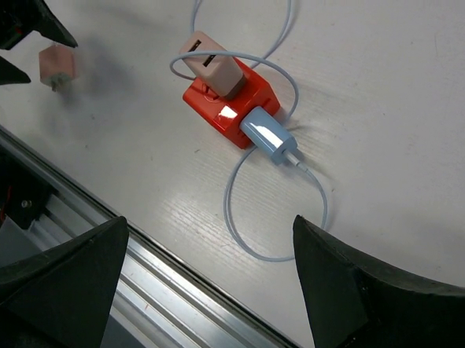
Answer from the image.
What is the Euclidean distance from the gripper fingertips to the pink plug near (57, 60)? Tell me briefly. From the end effector fingertips to the pink plug near (57, 60) it is 38 cm.
What is the Euclidean distance from the gripper fingertips to the light blue plug near (261, 127)? Tell me briefly. From the end effector fingertips to the light blue plug near (261, 127) it is 14 cm.
What is the Euclidean distance from the gripper fingertips to the beige-pink plug near (221, 72)? Tell me briefly. From the end effector fingertips to the beige-pink plug near (221, 72) it is 13 cm.
